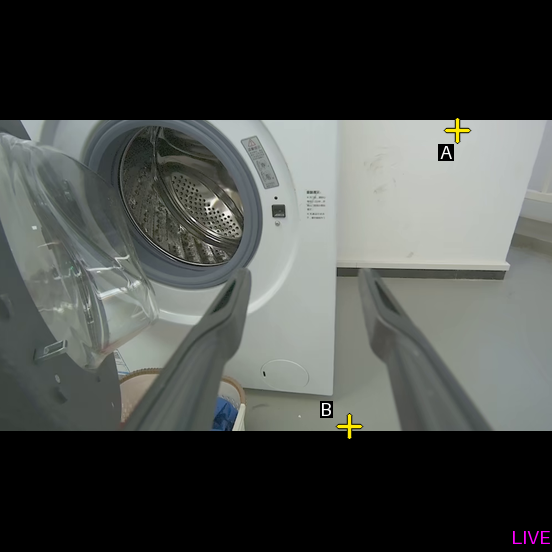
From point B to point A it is 940 millimeters.
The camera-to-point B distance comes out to 624 millimeters.
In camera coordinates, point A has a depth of 816 millimeters.
